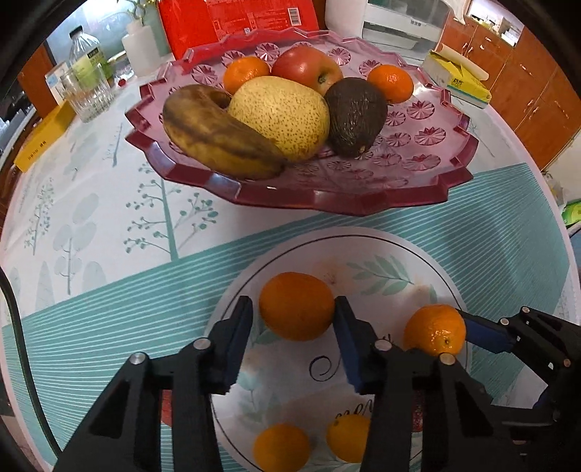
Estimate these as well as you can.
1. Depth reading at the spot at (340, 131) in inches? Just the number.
5.6
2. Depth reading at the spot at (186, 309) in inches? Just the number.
5.1
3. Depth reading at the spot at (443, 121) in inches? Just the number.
5.3
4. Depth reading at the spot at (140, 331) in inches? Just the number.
4.8
